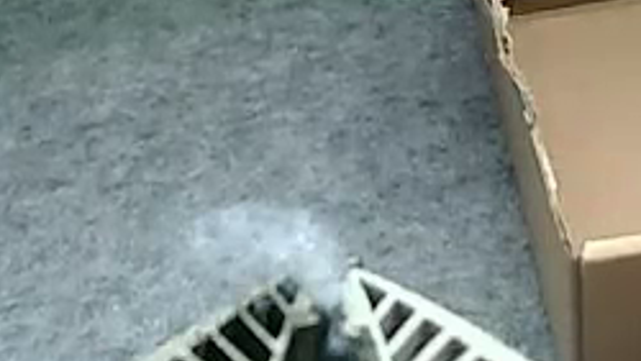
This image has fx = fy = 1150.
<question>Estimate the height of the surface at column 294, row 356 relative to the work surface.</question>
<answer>10.3 cm.</answer>
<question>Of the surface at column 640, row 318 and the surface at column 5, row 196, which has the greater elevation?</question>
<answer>The surface at column 640, row 318.</answer>
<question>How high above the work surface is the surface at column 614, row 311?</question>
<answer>3.9 cm.</answer>
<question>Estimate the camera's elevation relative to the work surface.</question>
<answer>20.3 cm.</answer>
